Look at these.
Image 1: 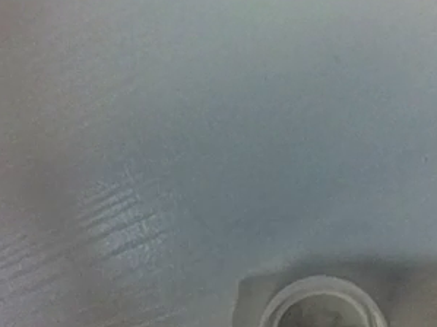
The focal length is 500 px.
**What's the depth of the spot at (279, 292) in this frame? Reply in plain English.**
Somewhere near 127 mm.

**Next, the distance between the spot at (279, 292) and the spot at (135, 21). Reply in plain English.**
Estimated: 82 mm.

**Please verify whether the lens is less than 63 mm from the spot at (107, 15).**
no

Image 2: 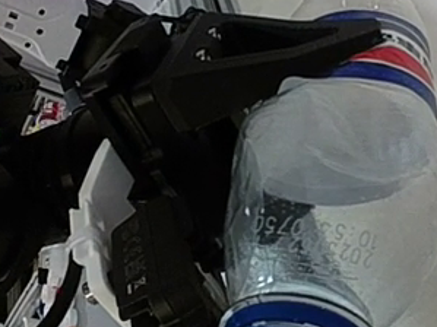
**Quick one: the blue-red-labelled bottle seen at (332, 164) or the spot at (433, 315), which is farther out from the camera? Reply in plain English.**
The spot at (433, 315) is farther.

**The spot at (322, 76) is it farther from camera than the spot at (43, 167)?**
no

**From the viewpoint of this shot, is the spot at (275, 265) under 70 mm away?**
no

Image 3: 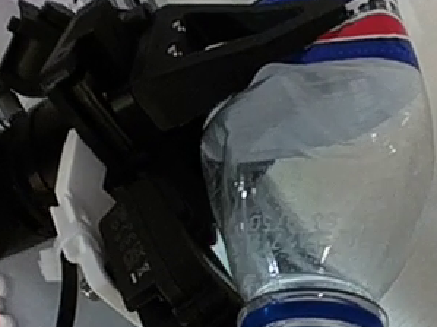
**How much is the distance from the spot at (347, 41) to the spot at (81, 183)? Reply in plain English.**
~99 mm

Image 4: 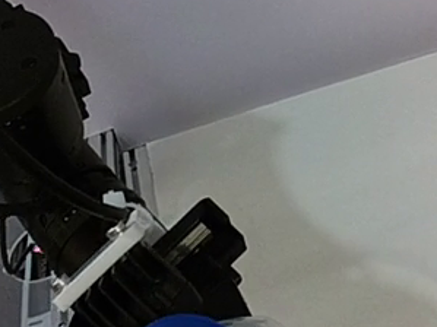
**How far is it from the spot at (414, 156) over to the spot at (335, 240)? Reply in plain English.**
Estimated: 153 mm.

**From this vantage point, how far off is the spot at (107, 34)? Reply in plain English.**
Somewhere near 668 mm.

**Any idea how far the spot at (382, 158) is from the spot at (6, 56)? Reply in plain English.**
My estimate is 477 mm.

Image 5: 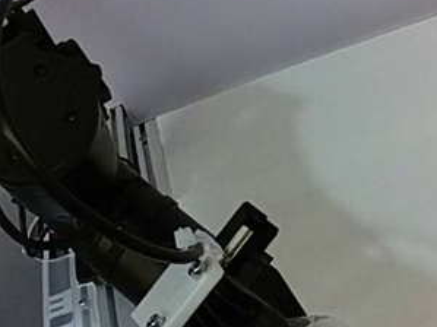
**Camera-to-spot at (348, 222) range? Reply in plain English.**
I'd estimate 490 mm.

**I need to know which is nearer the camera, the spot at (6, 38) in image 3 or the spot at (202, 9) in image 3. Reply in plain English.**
Looks like the spot at (202, 9) in image 3.

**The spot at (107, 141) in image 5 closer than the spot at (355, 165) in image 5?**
yes

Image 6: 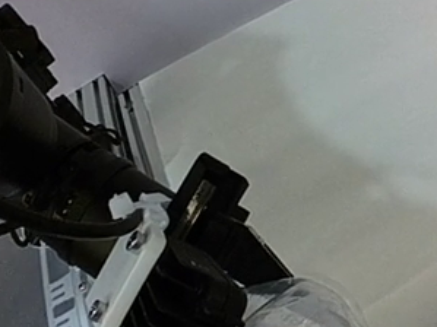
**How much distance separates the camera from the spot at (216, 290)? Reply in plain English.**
Looks like 126 mm.

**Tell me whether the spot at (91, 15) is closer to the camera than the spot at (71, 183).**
no

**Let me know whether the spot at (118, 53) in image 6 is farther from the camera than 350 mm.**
yes

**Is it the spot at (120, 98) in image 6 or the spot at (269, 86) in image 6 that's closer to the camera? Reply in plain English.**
The spot at (269, 86) in image 6, it seems.

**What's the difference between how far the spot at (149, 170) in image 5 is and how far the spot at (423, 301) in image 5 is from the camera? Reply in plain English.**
About 239 mm further away.

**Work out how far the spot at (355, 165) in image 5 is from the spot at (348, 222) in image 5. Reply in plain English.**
They're about 79 mm apart.

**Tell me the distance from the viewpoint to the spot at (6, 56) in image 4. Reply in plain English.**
About 182 mm.

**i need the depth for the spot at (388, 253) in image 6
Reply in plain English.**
I'd estimate 387 mm.

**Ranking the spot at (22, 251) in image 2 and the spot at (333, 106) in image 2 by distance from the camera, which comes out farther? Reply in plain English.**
The farther one is the spot at (22, 251) in image 2.

